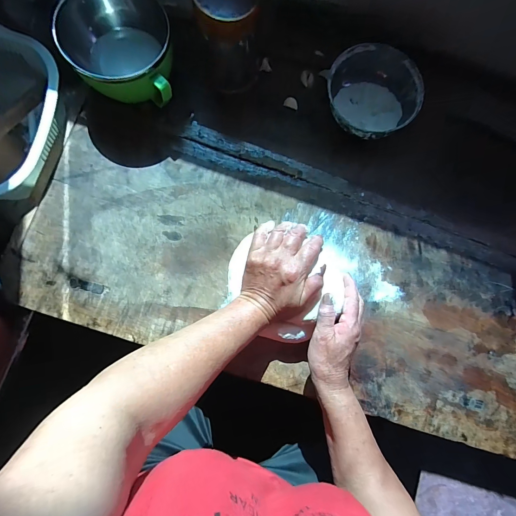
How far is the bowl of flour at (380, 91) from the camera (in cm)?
46.9
